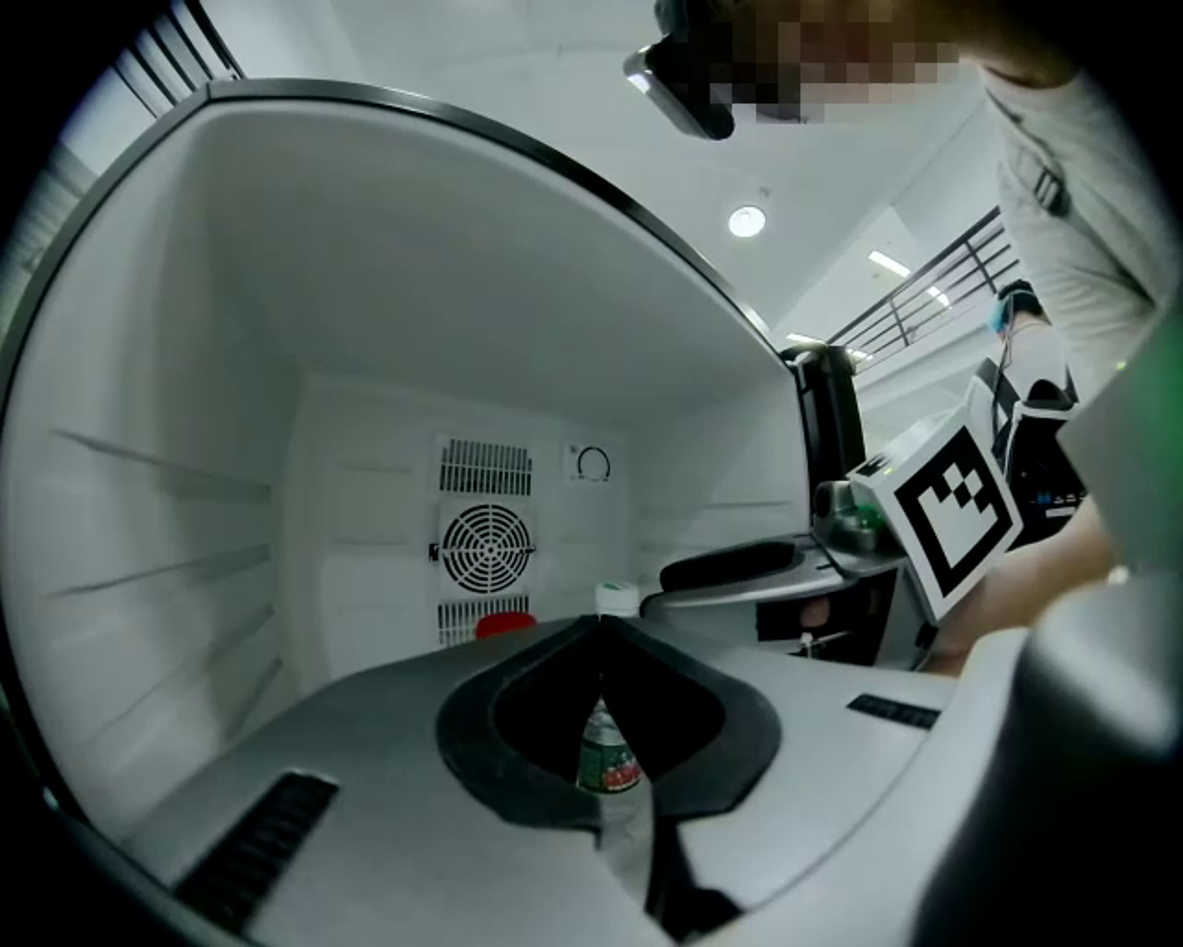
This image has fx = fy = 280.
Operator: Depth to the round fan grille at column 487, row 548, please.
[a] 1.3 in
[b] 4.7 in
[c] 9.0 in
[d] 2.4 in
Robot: c
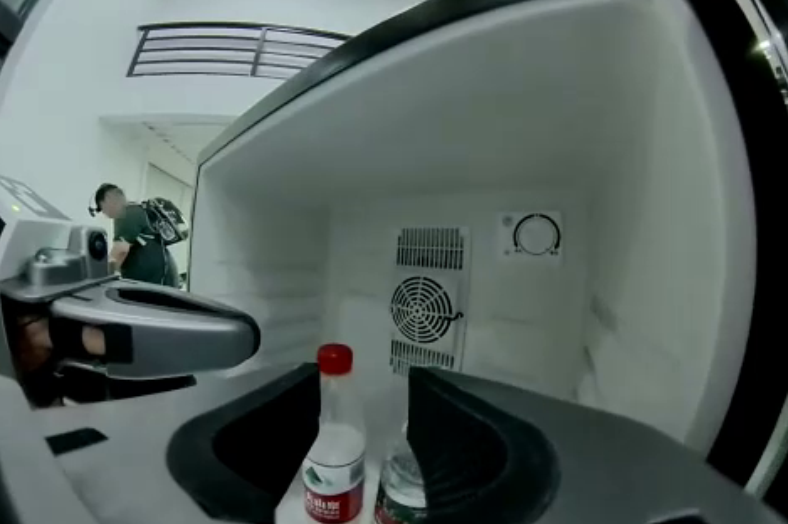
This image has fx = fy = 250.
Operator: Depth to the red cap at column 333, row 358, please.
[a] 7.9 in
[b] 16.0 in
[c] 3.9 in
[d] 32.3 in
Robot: a
